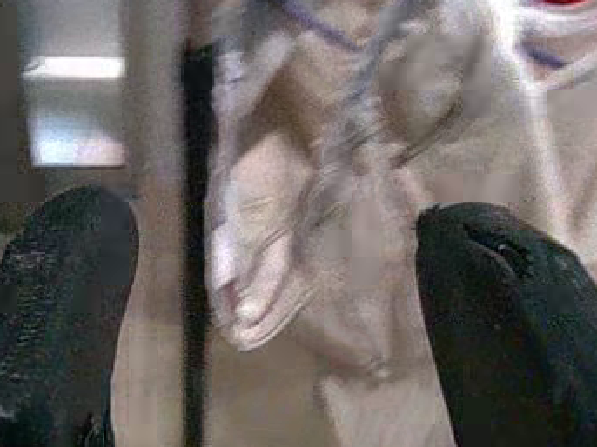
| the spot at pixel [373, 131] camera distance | 41.8 cm |
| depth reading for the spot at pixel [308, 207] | 45.3 cm |
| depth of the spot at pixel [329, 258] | 46.6 cm |
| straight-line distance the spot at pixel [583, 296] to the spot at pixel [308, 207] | 37.9 cm |
